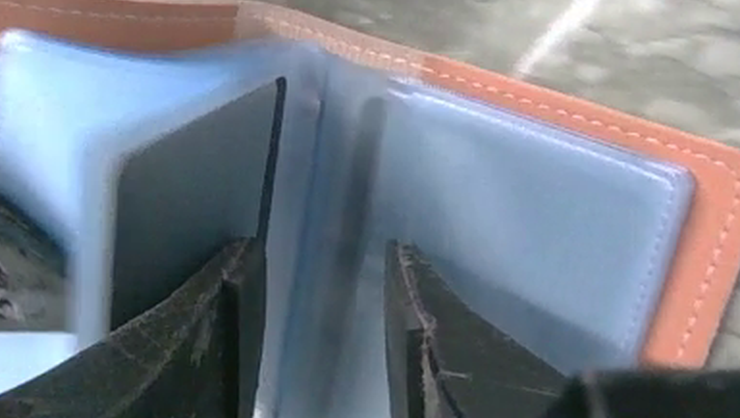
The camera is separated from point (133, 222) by twelve centimetres.
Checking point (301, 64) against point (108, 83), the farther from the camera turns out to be point (301, 64).
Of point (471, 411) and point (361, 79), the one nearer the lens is point (471, 411).
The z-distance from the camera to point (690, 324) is fourteen centimetres.
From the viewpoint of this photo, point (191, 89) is thirteen centimetres away.
